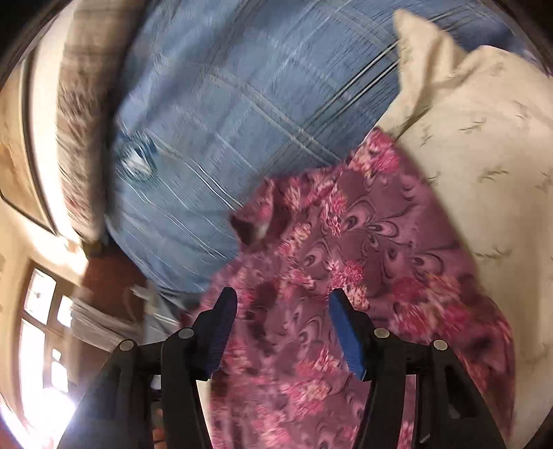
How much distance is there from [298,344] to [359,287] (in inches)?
3.40

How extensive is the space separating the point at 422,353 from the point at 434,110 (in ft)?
0.620

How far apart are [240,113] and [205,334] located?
24.1 cm

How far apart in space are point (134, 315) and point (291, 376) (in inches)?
29.63

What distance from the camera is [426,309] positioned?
4.17 inches

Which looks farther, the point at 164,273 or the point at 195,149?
the point at 164,273

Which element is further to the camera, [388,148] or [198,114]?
[198,114]

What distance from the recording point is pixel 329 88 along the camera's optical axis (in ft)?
0.572

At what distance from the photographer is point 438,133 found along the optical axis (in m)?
0.125

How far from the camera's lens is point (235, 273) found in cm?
36.2

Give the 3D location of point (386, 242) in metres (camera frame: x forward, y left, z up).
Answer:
(0.150, -0.083, -0.006)

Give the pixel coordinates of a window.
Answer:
(45, 328)

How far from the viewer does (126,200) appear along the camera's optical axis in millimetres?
402

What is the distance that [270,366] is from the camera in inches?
8.42

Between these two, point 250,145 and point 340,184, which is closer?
point 340,184

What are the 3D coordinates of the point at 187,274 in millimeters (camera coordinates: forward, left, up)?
(496, 229, -99)

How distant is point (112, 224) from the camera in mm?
502

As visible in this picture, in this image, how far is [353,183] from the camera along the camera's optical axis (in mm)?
195
